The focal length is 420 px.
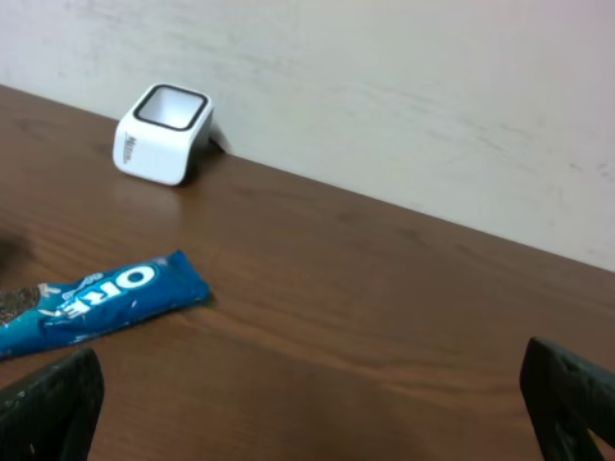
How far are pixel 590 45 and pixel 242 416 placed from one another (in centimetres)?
55.2

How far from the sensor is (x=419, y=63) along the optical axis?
20.66 inches

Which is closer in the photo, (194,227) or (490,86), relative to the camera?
(194,227)

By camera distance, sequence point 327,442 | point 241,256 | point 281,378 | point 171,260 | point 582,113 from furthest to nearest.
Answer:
point 582,113, point 241,256, point 171,260, point 281,378, point 327,442

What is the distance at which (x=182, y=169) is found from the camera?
48.4 centimetres

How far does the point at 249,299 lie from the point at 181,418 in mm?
125

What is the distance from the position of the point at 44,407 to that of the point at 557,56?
600mm

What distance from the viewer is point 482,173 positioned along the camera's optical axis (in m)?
0.577

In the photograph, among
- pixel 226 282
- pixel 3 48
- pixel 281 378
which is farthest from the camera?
pixel 3 48

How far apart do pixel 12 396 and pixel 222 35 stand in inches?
22.04

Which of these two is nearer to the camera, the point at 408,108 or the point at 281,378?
the point at 281,378

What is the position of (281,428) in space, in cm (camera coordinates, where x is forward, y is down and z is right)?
(26.9, 12.8, -1.7)

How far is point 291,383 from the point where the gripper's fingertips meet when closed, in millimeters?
219

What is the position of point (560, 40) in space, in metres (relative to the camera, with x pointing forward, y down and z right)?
(0.489, -0.226, 0.300)

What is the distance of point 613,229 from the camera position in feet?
1.918

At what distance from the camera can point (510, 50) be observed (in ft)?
1.648

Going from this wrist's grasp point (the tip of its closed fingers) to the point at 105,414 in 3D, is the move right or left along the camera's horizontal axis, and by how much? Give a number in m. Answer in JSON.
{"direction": "left", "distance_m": 0.120}

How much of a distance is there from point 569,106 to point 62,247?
0.593 metres

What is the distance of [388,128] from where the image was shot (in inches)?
22.40

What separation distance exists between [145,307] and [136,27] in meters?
0.437

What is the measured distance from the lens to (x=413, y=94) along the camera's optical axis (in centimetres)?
54.3

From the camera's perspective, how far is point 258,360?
311mm

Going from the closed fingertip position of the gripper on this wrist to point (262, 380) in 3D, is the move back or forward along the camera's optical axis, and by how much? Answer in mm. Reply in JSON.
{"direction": "forward", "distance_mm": 201}

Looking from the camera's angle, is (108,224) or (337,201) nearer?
(108,224)

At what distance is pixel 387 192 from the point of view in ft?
2.011

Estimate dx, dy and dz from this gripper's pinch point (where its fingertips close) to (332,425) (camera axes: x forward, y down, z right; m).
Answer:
(0.184, 0.097, 0.018)

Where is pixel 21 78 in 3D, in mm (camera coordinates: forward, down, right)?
(625, -232, -437)
